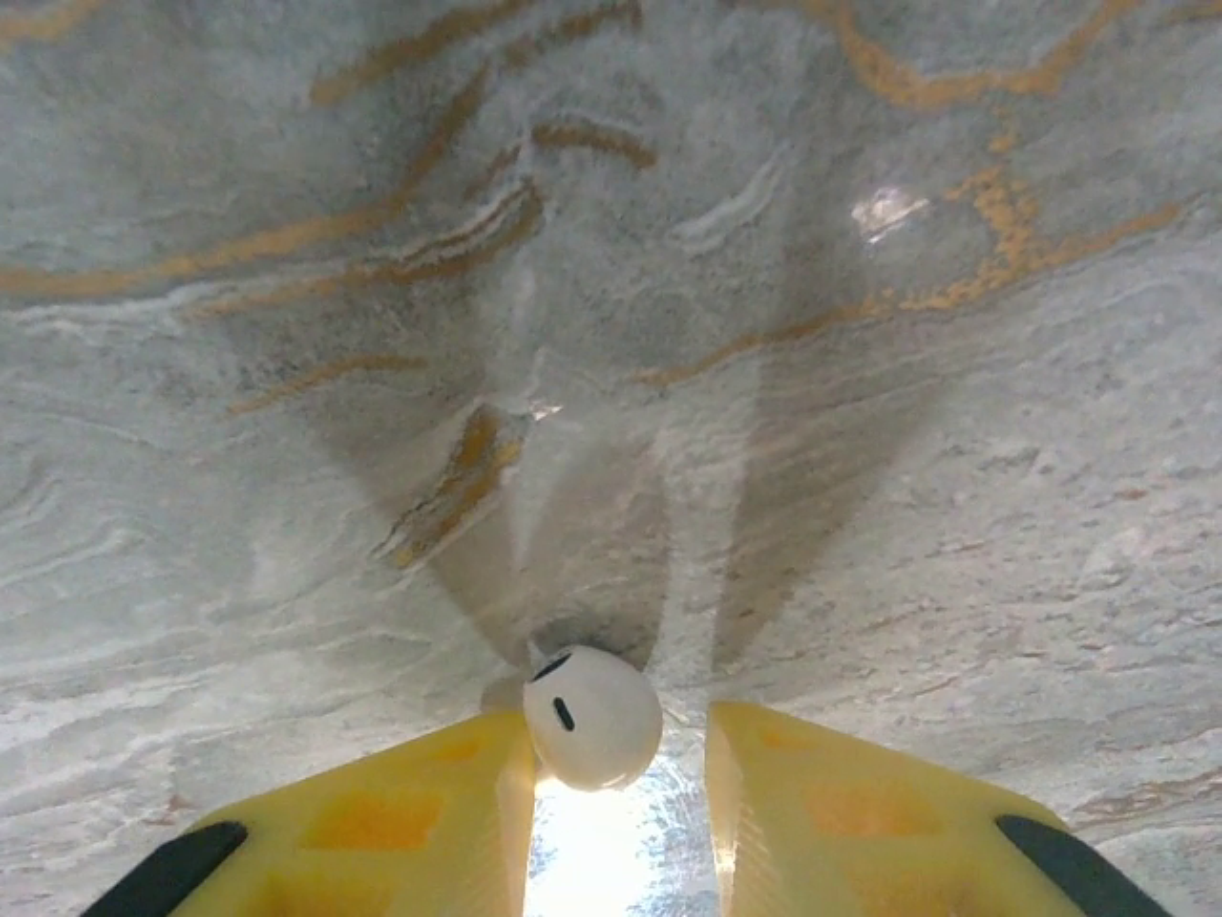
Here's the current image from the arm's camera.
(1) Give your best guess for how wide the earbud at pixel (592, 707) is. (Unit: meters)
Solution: From the image, the width of the earbud at pixel (592, 707) is estimated at 0.018 metres.
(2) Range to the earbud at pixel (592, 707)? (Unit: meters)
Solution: Measured from the camera, the earbud at pixel (592, 707) is 0.086 metres away.
